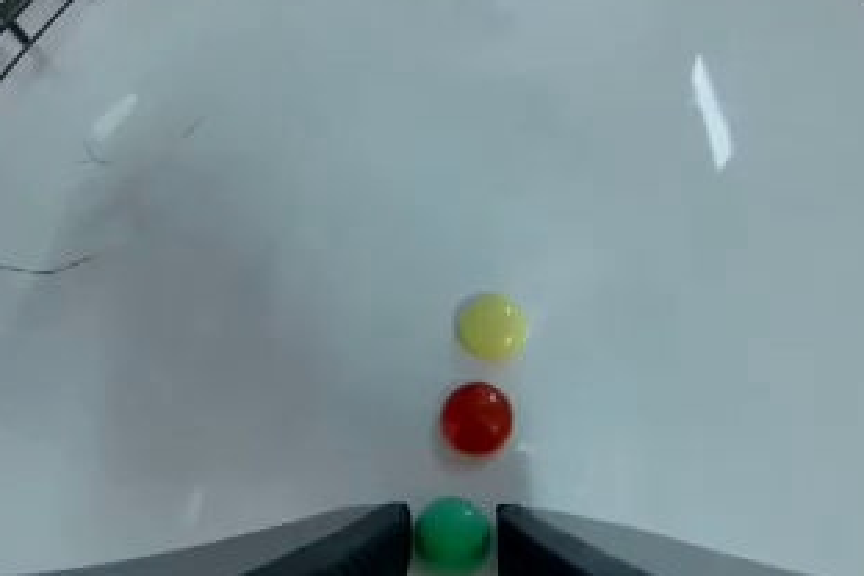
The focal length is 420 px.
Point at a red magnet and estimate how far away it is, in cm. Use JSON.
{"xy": [477, 419], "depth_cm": 12.1}
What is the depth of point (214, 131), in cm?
20.2
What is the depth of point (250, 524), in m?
0.121
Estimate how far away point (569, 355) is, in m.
0.132
